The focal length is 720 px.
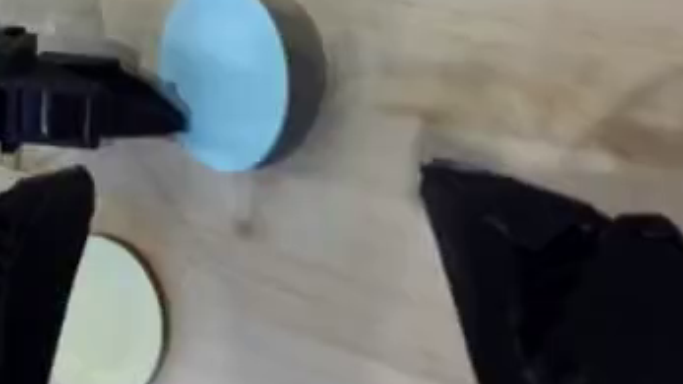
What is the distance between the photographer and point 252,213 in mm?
441

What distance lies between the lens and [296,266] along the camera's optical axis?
0.432 m

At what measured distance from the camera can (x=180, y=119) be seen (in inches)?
16.97

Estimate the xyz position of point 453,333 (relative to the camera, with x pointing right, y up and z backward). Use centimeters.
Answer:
(5.8, -7.5, -40.1)

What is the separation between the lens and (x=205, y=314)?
18.03 inches

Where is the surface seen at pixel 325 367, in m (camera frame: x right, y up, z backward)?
(-0.010, -0.101, -0.430)

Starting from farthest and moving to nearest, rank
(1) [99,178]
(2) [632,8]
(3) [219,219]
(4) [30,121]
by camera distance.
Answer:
1. (1) [99,178]
2. (3) [219,219]
3. (4) [30,121]
4. (2) [632,8]

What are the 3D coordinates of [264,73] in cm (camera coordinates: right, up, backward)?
(-4.3, 6.6, -39.9)

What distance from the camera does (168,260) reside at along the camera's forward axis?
0.466m

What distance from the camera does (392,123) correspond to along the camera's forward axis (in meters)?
0.405

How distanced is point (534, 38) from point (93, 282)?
1.053 feet

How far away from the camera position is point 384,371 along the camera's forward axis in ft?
1.369

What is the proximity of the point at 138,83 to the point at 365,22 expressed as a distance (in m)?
0.148

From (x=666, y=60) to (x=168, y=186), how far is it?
0.291 meters

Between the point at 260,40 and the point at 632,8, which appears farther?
the point at 260,40

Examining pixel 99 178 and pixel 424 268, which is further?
pixel 99 178

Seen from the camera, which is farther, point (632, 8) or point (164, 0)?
point (164, 0)

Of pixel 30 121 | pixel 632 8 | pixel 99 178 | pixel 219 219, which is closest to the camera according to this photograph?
pixel 632 8

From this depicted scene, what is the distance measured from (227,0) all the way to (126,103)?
0.273 feet

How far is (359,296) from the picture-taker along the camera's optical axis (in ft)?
1.377

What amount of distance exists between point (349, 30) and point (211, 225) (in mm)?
149

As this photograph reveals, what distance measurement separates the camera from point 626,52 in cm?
36.1
